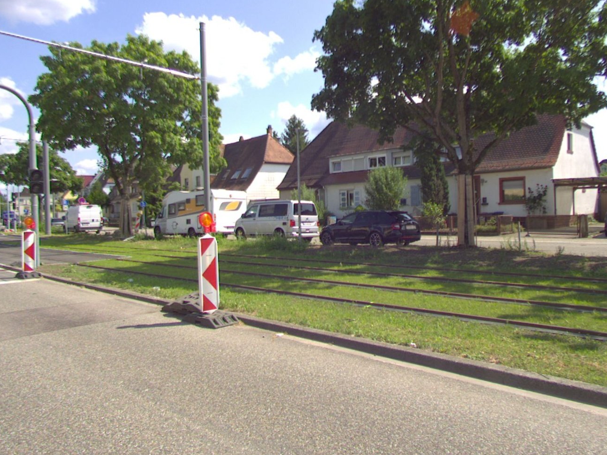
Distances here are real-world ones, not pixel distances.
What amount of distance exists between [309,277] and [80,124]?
2901 cm

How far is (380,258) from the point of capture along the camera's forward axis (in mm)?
14656

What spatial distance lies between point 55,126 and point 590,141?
114ft

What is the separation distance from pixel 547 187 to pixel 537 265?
16318 millimetres

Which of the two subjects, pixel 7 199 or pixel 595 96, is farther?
pixel 7 199

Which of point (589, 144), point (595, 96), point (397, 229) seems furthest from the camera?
point (589, 144)

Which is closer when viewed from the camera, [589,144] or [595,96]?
[595,96]

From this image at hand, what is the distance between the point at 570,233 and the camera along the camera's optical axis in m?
22.7

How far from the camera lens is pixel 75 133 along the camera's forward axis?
2827 cm

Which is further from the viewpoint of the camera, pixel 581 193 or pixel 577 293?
pixel 581 193

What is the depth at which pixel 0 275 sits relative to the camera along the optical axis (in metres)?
13.6

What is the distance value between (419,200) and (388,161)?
4.12 metres

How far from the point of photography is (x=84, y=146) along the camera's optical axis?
33.2 meters

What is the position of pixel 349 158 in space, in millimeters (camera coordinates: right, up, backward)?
(3681, 5310, -36599)

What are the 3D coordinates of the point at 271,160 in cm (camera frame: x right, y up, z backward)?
(-328, 669, -4807)

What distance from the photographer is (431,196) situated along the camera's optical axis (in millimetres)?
27562

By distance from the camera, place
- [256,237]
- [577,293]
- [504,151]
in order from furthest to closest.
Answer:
[504,151] > [256,237] > [577,293]

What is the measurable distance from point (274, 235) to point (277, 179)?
96.8ft

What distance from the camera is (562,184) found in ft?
82.6

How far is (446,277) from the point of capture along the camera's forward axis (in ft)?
35.2

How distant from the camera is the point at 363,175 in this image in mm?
35542

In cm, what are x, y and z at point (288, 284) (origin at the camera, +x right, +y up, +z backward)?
(-33, -124, -1048)

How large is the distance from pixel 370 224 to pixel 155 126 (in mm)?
16085
